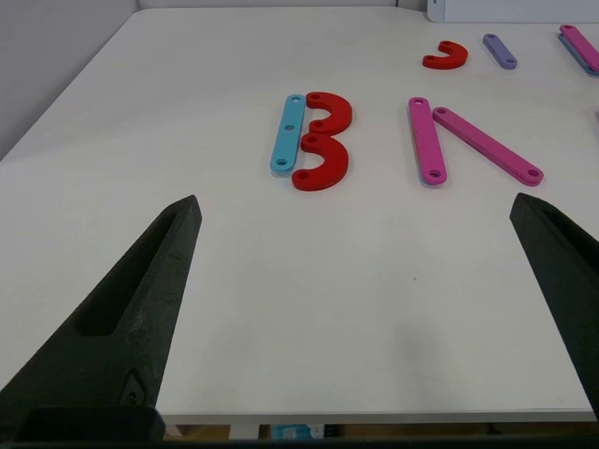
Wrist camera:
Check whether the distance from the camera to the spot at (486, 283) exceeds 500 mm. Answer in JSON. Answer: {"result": false}
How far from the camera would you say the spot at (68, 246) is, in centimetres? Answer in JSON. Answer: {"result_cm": 30.2}
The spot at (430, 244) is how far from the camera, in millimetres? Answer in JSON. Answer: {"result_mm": 278}
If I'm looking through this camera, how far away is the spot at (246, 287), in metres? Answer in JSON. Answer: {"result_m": 0.266}
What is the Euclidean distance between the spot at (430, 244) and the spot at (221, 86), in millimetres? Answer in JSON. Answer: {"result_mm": 297}
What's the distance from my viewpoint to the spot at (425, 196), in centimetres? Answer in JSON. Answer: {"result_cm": 31.0}
